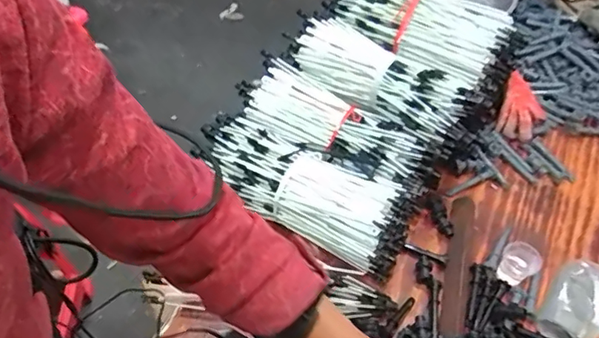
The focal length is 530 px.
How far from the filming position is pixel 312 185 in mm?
725

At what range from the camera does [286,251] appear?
43.2 cm

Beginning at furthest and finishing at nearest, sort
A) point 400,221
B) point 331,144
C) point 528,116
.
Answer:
point 528,116, point 331,144, point 400,221

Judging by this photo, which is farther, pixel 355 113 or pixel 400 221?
pixel 355 113

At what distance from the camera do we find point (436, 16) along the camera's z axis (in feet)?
2.926

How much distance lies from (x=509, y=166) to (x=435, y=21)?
0.887 ft

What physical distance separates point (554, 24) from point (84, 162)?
44.27 inches

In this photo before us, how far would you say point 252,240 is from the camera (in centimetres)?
42.4

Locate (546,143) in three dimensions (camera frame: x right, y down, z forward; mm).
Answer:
(447, -43, 992)

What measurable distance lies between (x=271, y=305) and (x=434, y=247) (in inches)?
17.07

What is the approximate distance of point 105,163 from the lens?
30.5cm

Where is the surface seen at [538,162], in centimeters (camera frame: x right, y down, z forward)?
(40.8, -0.8, 92.8)

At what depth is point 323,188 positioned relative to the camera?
0.719m

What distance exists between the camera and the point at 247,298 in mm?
424

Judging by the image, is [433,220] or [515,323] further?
[433,220]

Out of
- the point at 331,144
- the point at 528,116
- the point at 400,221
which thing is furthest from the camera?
the point at 528,116

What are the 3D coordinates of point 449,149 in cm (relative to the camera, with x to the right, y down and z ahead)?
(21.6, -2.6, 78.1)

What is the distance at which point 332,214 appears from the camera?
708mm

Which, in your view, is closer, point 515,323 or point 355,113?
point 515,323

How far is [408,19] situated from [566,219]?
0.416 meters

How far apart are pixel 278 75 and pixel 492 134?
1.289 ft

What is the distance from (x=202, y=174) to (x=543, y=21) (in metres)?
1.004

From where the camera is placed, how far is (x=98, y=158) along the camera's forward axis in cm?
30.3
